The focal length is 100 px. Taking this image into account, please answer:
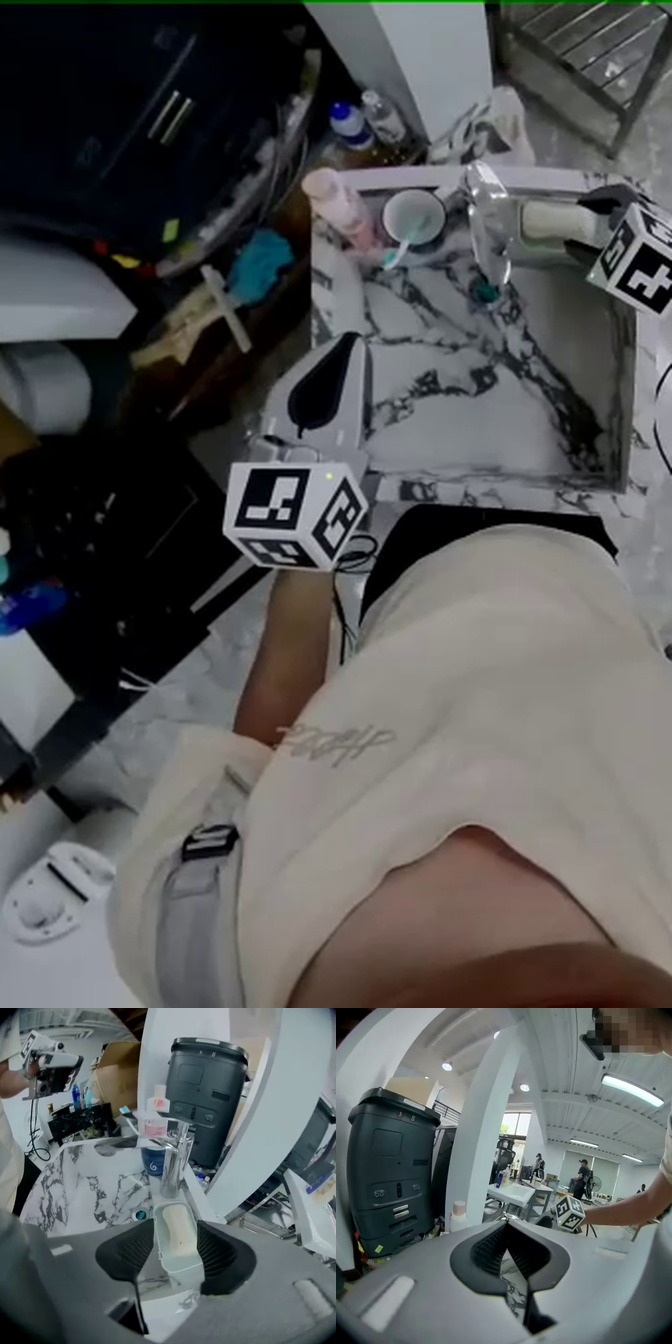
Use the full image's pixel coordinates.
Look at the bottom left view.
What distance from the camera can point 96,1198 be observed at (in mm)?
329

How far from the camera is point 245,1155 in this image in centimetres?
34.5

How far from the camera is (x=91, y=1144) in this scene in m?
0.295

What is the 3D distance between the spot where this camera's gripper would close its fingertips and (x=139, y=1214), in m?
0.250

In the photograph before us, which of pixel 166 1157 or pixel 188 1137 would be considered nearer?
pixel 188 1137

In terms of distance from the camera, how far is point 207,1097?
484 mm

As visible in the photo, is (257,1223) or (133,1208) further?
(257,1223)

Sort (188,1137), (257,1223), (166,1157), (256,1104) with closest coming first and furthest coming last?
(188,1137) < (166,1157) < (256,1104) < (257,1223)

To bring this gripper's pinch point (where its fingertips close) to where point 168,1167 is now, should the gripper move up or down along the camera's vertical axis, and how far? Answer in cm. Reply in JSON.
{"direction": "up", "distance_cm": 6.6}

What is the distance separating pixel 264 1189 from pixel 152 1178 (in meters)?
0.956

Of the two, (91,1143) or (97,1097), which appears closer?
(91,1143)

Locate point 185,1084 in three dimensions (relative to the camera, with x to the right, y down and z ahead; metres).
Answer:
(0.101, -0.587, 0.489)

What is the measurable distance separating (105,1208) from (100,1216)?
0.035 metres

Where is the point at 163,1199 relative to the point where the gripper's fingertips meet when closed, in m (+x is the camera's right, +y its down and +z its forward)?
(-0.014, 0.006, 0.126)

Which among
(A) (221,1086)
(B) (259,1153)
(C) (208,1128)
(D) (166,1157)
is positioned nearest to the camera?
(D) (166,1157)

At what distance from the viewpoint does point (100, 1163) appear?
0.360 meters

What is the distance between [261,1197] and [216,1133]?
2.393ft

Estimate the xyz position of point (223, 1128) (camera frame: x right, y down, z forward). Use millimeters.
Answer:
(383, -333, 588)

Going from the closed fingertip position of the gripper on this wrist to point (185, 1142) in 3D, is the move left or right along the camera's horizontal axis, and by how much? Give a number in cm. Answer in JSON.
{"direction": "right", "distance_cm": 2.5}

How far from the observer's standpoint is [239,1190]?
46.2cm

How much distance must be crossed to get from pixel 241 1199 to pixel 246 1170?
0.205 meters

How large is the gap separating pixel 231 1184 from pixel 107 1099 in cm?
111.6

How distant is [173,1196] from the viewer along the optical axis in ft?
0.767

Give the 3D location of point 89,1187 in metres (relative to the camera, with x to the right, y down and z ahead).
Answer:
(-0.321, 0.048, 0.352)

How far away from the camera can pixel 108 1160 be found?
1.193 feet

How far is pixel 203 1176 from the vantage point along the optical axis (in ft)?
2.665

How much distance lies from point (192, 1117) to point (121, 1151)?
529 millimetres
